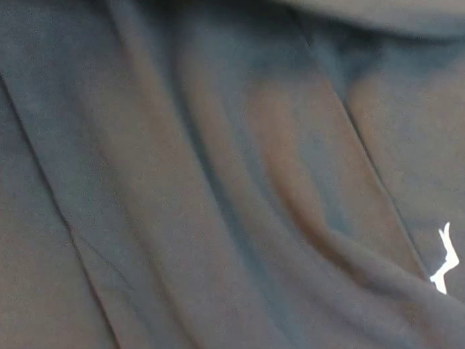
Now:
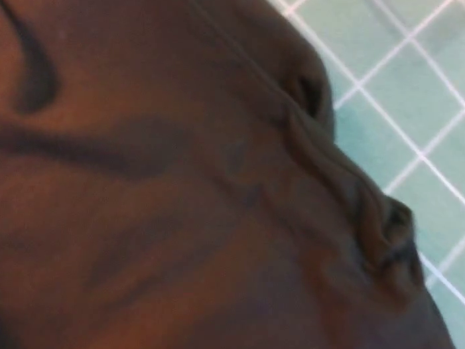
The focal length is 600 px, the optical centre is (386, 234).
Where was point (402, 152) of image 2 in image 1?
out of view
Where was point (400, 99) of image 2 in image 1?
out of view
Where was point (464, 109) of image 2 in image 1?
out of view
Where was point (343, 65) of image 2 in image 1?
out of view
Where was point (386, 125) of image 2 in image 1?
out of view
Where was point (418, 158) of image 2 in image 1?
out of view
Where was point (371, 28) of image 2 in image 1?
out of view
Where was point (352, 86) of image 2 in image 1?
out of view
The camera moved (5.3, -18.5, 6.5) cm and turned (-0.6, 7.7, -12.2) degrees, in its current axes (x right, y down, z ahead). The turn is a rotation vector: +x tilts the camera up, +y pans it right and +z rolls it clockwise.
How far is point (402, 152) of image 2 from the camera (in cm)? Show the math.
Same point in image 1: out of view, so can't triangulate
Depth ≈ 34.9 cm
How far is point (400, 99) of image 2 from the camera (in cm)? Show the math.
Same point in image 1: out of view, so can't triangulate
Depth ≈ 35.4 cm
